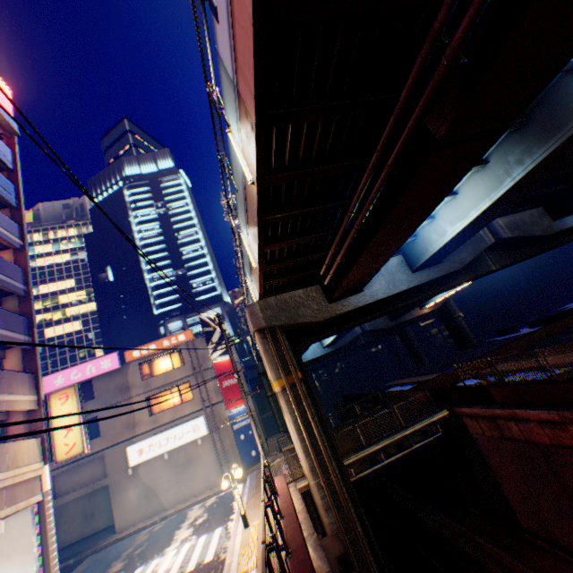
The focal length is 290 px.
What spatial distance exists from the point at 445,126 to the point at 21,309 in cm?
2123

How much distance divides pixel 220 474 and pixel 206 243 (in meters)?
47.1

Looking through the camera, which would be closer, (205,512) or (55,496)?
(205,512)

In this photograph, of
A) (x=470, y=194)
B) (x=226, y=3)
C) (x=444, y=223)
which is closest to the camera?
(x=226, y=3)

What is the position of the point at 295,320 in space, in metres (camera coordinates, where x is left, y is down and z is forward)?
(-0.45, 1.77, 15.12)

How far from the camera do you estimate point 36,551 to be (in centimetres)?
1234

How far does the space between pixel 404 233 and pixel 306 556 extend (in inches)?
378

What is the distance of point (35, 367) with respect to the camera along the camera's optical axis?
592 inches

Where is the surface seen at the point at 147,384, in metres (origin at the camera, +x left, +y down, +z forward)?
(11.91, 8.38, 24.50)

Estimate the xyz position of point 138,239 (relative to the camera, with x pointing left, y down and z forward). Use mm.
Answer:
(31161, -9885, 60250)

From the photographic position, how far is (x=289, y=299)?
1552cm

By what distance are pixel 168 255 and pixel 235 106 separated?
57826mm

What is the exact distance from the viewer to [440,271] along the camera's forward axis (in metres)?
16.9

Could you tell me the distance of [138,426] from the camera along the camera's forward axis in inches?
917

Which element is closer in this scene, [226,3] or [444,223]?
[226,3]

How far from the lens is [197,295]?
56.8 meters

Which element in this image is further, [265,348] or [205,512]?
[205,512]

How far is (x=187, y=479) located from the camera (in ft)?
73.0

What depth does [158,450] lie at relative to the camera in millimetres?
22578

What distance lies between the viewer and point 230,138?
7.72 meters

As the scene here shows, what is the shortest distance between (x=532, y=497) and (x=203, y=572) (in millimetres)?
14433

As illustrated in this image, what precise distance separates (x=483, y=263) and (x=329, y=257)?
13.0 meters

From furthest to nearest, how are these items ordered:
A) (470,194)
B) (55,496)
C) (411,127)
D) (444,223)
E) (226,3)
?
(55,496) → (444,223) → (470,194) → (411,127) → (226,3)
